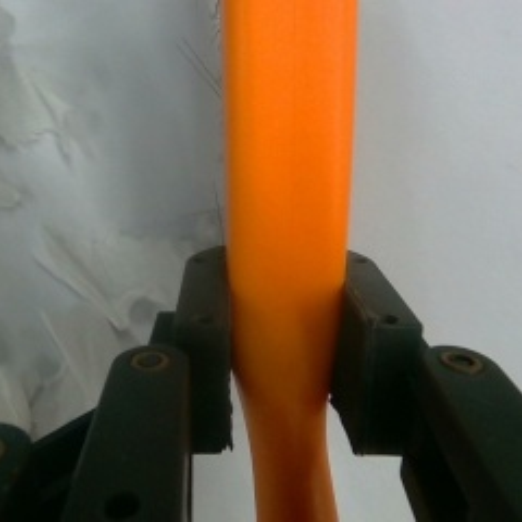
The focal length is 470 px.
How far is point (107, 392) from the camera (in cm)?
6.4
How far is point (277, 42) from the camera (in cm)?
7.6
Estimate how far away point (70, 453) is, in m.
0.067
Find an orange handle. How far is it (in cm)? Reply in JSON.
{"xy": [290, 38], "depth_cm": 7.6}
